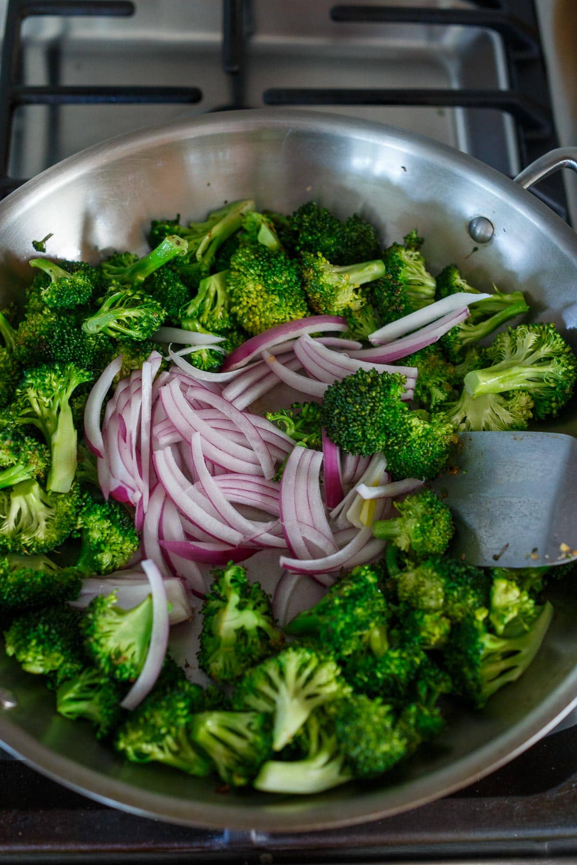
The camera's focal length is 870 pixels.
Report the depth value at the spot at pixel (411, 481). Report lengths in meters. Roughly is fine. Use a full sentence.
Looking through the camera, the spot at pixel (411, 481) is about 0.47 metres away.
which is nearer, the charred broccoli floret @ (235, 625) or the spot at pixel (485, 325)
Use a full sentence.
Of the charred broccoli floret @ (235, 625) and the spot at pixel (485, 325), the lower depth value goes to the charred broccoli floret @ (235, 625).
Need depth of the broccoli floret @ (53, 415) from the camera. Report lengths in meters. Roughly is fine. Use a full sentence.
The depth of the broccoli floret @ (53, 415) is 0.46 metres.
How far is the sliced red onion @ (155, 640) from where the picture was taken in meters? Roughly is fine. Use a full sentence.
The depth of the sliced red onion @ (155, 640) is 0.41 metres.
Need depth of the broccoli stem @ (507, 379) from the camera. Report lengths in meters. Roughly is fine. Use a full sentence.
In this image, the depth of the broccoli stem @ (507, 379) is roughly 0.48 metres.
